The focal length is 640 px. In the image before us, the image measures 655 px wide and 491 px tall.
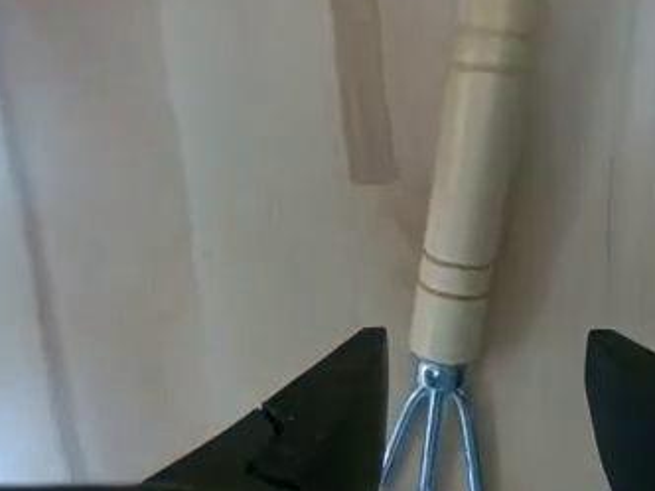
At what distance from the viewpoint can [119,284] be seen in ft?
0.594

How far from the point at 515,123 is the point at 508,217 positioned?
0.083ft

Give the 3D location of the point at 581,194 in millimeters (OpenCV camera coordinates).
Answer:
(59, -12, 141)

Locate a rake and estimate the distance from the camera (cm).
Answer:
(474,180), 13.2 cm

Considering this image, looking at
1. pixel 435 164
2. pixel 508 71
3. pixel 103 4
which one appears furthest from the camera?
pixel 103 4

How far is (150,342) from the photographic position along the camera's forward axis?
0.181 meters

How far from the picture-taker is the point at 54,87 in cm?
17.8

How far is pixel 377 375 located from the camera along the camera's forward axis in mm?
93

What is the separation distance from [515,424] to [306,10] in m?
0.113

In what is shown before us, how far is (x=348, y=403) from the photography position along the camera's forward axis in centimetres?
7.8

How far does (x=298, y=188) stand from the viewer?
16.2cm

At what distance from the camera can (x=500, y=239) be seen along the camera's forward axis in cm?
14.8

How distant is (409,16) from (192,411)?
0.384 feet

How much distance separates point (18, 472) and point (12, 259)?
63 mm

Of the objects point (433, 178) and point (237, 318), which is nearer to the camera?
point (433, 178)

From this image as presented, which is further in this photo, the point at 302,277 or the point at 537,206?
the point at 302,277

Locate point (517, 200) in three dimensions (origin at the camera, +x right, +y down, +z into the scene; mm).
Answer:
(45, -11, 145)

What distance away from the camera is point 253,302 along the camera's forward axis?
6.69 inches

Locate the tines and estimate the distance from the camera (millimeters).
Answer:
(429, 466), 160 millimeters
